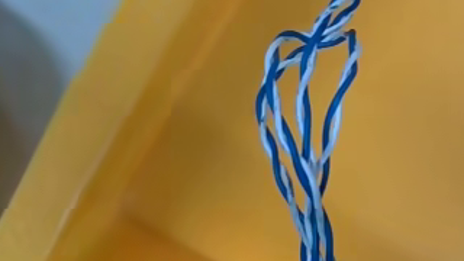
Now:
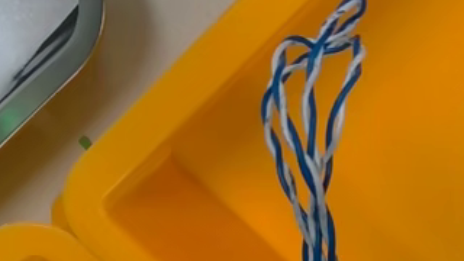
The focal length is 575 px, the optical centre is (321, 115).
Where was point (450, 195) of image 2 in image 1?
[454, 188]
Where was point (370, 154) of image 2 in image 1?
[348, 161]
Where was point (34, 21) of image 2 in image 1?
out of view
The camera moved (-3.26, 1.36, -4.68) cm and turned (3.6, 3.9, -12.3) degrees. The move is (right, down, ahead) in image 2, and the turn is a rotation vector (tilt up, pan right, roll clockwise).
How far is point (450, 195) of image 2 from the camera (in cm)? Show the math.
In image 1: (454, 188)
Lens distortion: small
Corrected for the turn = (454, 188) rotated by (-3.6, -3.9, 12.3) degrees = (393, 246)
Shift in x = 393 - 450 = -57 px
Pixels from centre = 393 - 321 = 72 px
Depth = (focal length * move right - pixels from centre * move ahead) / shift = (575 * (-3.26) - 72 * (-4.68)) / (-57) = (-1874.5 - (-336.96)) / (-57) = -1537.54 / (-57) = 27.0 cm
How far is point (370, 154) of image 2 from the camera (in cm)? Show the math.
In image 1: (348, 161)
Lens distortion: small
Corrected for the turn = (348, 161) rotated by (-3.6, -3.9, 12.3) degrees = (295, 198)
Shift in x = 295 - 370 = -75 px
Pixels from centre = 295 - 321 = -26 px
Depth = (focal length * move right - pixels from centre * move ahead) / shift = (575 * (-3.26) - (-26) * (-4.68)) / (-75) = (-1874.5 - 121.68) / (-75) = -1996.18 / (-75) = 26.6 cm
